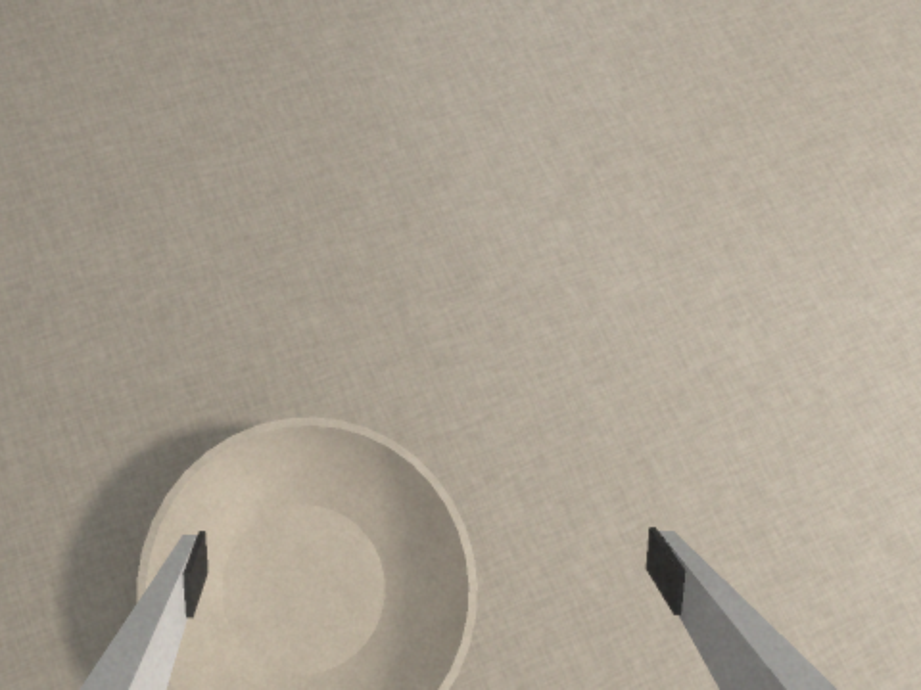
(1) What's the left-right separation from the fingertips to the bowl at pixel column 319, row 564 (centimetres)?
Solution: That's 2.6 cm to the left.
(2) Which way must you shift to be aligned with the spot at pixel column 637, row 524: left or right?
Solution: That's right.
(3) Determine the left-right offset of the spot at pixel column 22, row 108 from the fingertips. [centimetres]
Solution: 15.5 cm to the left to line up with the spot at pixel column 22, row 108.
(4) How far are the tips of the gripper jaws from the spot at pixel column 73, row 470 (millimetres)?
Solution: Roughly 220 mm.
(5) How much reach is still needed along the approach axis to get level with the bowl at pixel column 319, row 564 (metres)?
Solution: About 0.163 m, forward only.
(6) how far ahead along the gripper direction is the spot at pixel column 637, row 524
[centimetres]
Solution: 19.0 cm.
